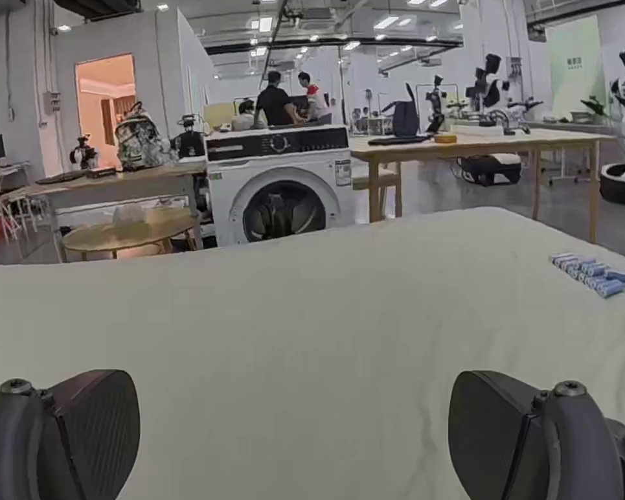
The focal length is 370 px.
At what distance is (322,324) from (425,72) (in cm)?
834.8

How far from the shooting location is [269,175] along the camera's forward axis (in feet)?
4.662

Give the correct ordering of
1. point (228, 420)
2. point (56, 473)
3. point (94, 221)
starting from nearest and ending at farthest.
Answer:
point (56, 473), point (228, 420), point (94, 221)

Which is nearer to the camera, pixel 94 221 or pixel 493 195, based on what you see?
pixel 94 221

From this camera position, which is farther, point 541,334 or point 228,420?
point 541,334

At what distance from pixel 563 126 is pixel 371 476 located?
4.790 metres

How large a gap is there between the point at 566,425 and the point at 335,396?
38.7 centimetres

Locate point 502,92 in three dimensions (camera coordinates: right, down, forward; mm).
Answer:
(2213, -1728, 3603)

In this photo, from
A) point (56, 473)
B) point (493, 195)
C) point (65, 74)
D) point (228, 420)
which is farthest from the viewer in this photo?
point (65, 74)

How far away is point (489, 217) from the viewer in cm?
101.8

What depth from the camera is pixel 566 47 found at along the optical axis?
3.736 m

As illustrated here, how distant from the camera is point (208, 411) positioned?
0.413 m

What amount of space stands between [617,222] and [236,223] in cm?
308.2

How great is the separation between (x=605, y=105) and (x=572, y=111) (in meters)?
1.034

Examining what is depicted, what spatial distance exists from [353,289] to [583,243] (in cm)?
60.3

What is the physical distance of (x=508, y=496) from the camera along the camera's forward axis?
78mm

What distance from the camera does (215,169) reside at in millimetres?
1374

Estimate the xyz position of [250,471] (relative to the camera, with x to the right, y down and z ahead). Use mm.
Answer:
(-58, 226, 330)

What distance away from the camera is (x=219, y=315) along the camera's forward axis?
0.633m

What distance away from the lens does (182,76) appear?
17.999ft

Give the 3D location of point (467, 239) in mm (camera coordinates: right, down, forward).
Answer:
(387, -18, 873)

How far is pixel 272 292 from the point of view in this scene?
27.75 inches

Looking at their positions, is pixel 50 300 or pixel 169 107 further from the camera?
pixel 169 107
